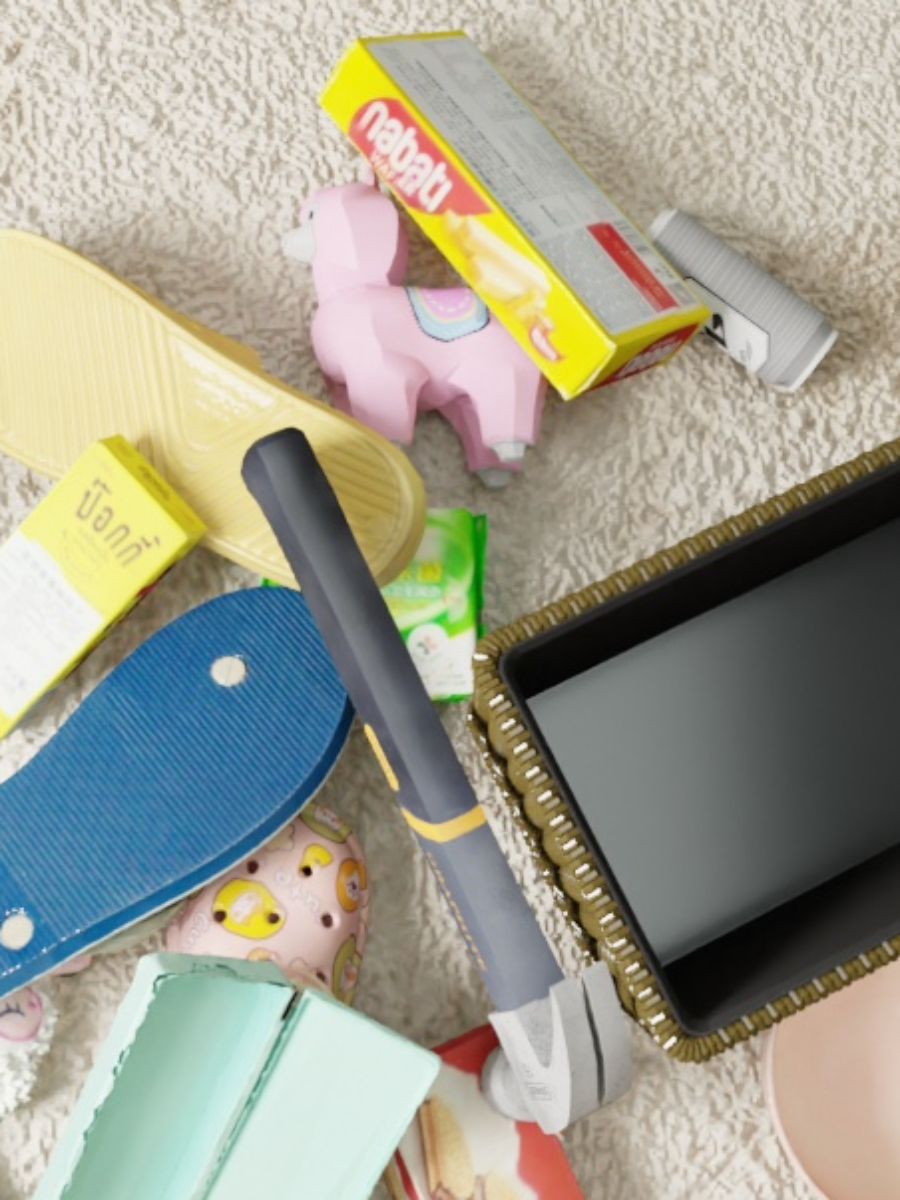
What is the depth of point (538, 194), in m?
0.863
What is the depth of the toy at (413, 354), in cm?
89.1
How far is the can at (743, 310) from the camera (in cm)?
91.8
